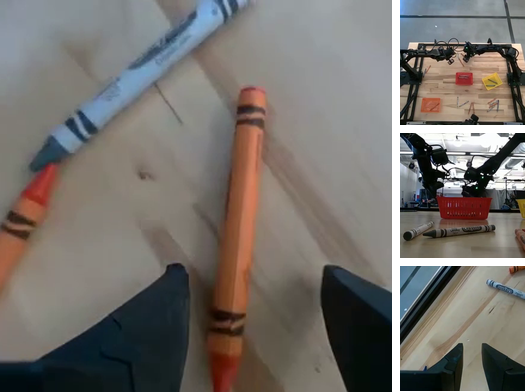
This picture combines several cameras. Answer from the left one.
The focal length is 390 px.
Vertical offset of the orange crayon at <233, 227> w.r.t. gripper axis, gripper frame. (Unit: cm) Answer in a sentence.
The up/down move of the end effector in its own frame that lines it up with the orange crayon at <233, 227> is 1.3cm up.
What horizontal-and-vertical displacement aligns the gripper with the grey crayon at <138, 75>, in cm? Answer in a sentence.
Depth aside, aligning with the grey crayon at <138, 75> needs a move of 3.8cm left and 5.4cm up.
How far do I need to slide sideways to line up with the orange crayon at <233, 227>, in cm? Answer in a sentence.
The left/right gap between the gripper fingers and the orange crayon at <233, 227> measures 0.8cm left.
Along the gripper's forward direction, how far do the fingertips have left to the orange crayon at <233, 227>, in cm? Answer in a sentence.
The along-axis distance from the fingertips to the orange crayon at <233, 227> works out to 0.9cm.
